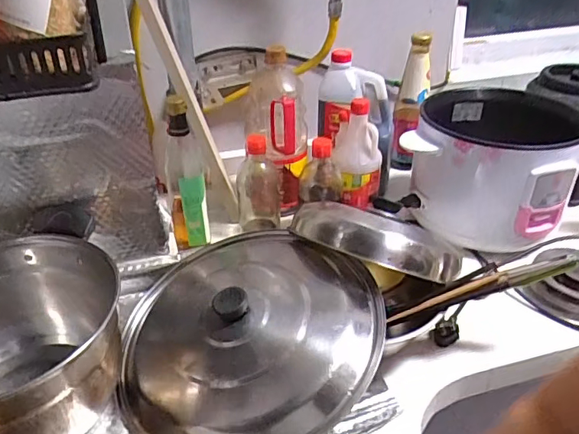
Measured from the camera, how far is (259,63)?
2.874 ft

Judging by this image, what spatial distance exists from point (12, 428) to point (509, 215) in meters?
0.721

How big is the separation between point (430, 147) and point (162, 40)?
0.423 metres

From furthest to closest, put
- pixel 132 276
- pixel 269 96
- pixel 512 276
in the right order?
pixel 269 96
pixel 132 276
pixel 512 276

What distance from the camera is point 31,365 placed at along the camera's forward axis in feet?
2.127

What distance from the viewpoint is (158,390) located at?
65.0cm

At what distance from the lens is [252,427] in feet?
1.780

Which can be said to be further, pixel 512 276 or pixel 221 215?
pixel 221 215

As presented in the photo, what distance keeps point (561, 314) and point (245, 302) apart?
44.5 cm

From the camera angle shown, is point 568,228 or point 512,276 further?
point 568,228

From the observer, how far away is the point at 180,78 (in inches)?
31.87

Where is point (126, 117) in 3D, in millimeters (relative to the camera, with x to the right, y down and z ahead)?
(-209, -128, 645)

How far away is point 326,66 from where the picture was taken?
0.915 meters

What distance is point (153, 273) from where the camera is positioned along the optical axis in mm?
768

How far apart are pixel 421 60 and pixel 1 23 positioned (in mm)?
729

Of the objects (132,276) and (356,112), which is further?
(356,112)

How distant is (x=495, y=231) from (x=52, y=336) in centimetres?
67.4

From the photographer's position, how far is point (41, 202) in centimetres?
67.4

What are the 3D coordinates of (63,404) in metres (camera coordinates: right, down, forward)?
(-0.225, 0.186, 0.496)

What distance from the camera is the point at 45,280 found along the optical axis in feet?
2.138

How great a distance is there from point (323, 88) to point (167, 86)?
0.266m

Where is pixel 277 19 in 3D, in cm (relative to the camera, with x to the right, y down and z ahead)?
(-2.3, -36.6, 94.8)

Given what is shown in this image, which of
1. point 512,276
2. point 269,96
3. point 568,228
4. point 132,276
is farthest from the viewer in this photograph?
point 568,228
